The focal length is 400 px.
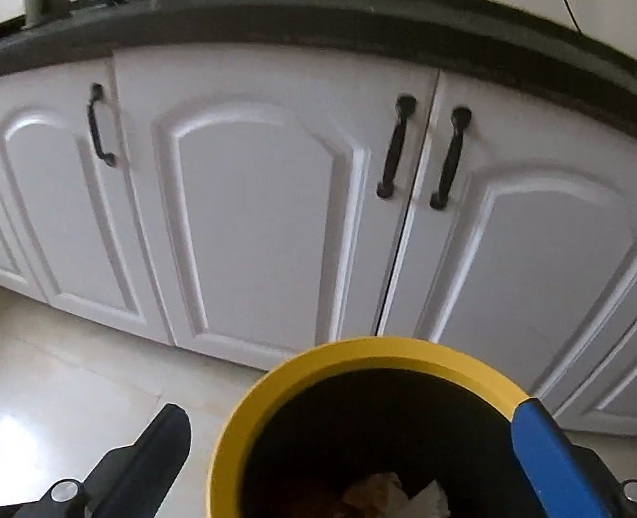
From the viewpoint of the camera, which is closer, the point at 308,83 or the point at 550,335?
the point at 308,83

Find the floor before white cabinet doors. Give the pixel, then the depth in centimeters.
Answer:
(137,381), 83.3 centimeters

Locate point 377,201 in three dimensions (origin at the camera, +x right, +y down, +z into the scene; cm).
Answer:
(6.9, -6.9, 46.7)

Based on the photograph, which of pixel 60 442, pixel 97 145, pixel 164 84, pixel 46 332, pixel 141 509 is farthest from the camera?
pixel 46 332

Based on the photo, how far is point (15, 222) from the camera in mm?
676

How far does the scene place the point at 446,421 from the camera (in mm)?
335

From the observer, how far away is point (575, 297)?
18.48 inches

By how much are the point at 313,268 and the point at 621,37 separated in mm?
893

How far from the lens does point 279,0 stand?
0.332 m

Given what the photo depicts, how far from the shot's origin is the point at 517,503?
10.22 inches

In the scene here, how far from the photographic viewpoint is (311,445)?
0.357 meters

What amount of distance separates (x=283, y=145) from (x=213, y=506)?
0.377 metres

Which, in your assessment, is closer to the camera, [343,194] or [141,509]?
[141,509]

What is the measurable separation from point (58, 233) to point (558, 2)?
115.3 cm

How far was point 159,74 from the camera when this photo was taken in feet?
1.376

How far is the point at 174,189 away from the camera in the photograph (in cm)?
52.8

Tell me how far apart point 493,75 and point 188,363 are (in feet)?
2.742

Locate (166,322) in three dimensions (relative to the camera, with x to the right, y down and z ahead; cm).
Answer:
(-30.4, 12.0, 74.3)
